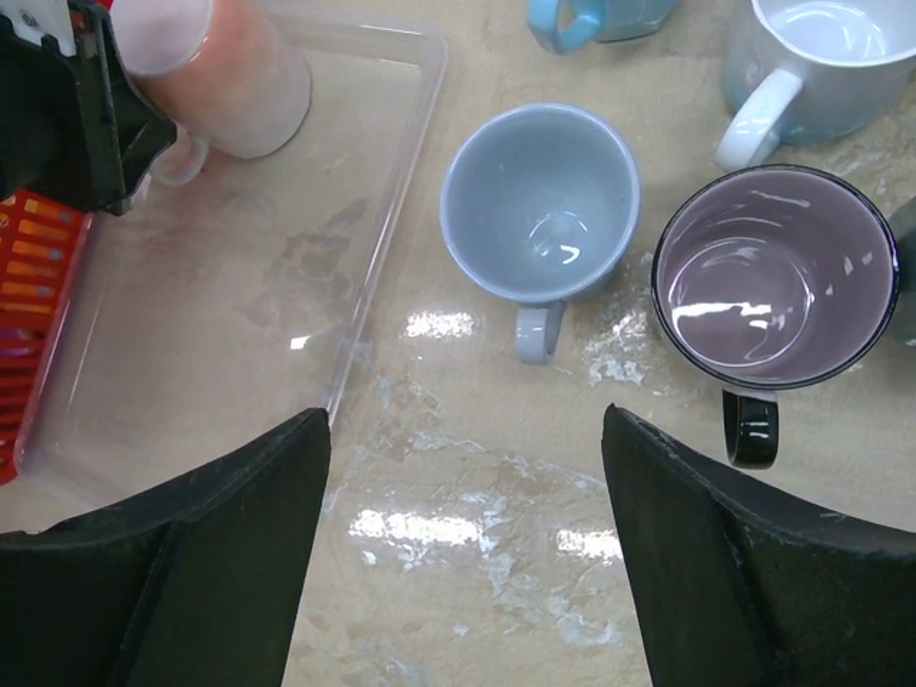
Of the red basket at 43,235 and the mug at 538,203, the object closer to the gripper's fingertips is the mug.
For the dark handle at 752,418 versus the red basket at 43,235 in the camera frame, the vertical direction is down.
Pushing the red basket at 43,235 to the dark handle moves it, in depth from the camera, closer
